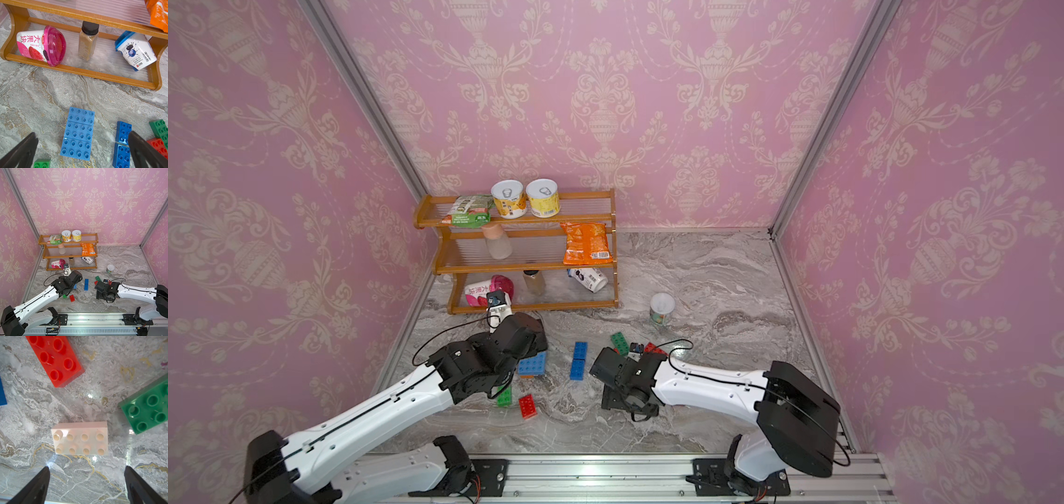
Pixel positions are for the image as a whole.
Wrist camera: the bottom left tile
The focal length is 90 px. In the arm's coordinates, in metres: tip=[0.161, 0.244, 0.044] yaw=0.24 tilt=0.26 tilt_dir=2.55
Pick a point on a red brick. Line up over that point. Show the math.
Red brick: at (56, 357)
Spot straight below the gripper: (91, 450)
Error right in the picture ≈ -0.031 m
Error up in the picture ≈ 0.101 m
Picture right, in the arm's axes = (cos(yaw), sin(yaw)) = (cos(0.24), sin(0.24)) = (0.971, 0.238)
Picture up, in the arm's axes = (-sin(yaw), cos(yaw)) = (-0.238, 0.971)
Move = error right × picture right + error up × picture up = -0.031 × (0.971, 0.238) + 0.101 × (-0.238, 0.971) = (-0.054, 0.091) m
Target = tip + move = (0.161, 0.244) + (-0.054, 0.091) = (0.107, 0.335) m
Distance to move = √((-0.054)² + 0.091²) = 0.106 m
Lined up before moving (within 0.02 m)? 0.106 ≥ 0.02, so no
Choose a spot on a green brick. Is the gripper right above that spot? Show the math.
Green brick: at (166, 397)
Spot straight below the gripper: (91, 450)
Error right in the picture ≈ 0.065 m
Error up in the picture ≈ 0.069 m
Picture right, in the arm's axes = (cos(yaw), sin(yaw)) = (cos(0.24), sin(0.24)) = (0.971, 0.238)
Picture up, in the arm's axes = (-sin(yaw), cos(yaw)) = (-0.238, 0.971)
Move = error right × picture right + error up × picture up = 0.065 × (0.971, 0.238) + 0.069 × (-0.238, 0.971) = (0.047, 0.082) m
Target = tip + move = (0.161, 0.244) + (0.047, 0.082) = (0.208, 0.326) m
Distance to move = √(0.047² + 0.082²) = 0.095 m
Lined up (within 0.02 m)? 0.095 ≥ 0.02, so no
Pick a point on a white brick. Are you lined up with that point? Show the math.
White brick: at (80, 438)
Spot straight below the gripper: (91, 450)
Error right in the picture ≈ -0.010 m
Error up in the picture ≈ 0.028 m
Picture right, in the arm's axes = (cos(yaw), sin(yaw)) = (cos(0.24), sin(0.24)) = (0.971, 0.238)
Picture up, in the arm's axes = (-sin(yaw), cos(yaw)) = (-0.238, 0.971)
Move = error right × picture right + error up × picture up = -0.010 × (0.971, 0.238) + 0.028 × (-0.238, 0.971) = (-0.016, 0.025) m
Target = tip + move = (0.161, 0.244) + (-0.016, 0.025) = (0.145, 0.269) m
Distance to move = √((-0.016)² + 0.025²) = 0.030 m
Lined up (within 0.02 m)? 0.030 ≥ 0.02, so no
